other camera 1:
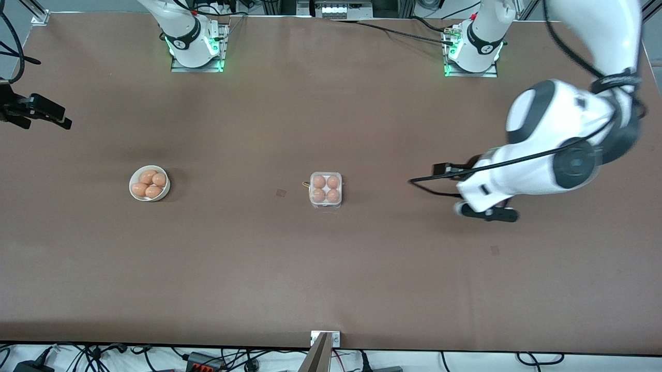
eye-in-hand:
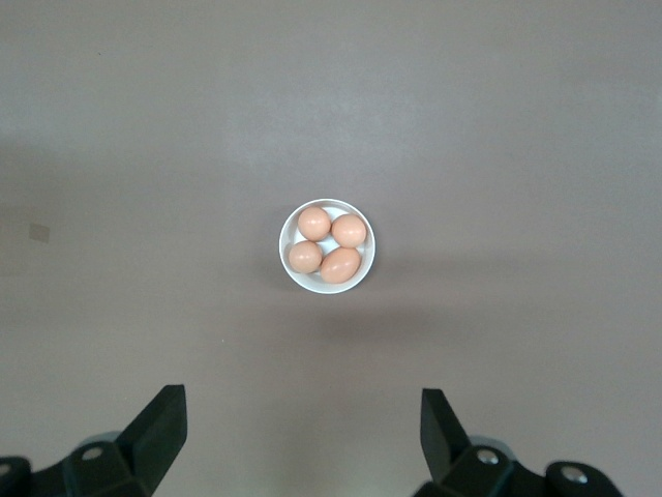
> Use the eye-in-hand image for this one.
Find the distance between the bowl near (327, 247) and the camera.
around 51.9 cm
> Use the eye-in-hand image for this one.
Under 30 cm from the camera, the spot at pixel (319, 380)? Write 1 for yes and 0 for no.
0
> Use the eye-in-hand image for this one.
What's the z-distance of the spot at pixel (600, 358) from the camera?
around 54.0 cm
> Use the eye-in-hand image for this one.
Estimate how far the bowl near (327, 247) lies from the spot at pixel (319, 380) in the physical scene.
around 19.9 cm
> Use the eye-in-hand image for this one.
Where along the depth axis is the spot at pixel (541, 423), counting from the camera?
around 55.9 cm
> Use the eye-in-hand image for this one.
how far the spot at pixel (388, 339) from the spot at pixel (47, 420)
around 53.8 cm
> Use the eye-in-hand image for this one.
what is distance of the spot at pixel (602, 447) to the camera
around 55.7 cm
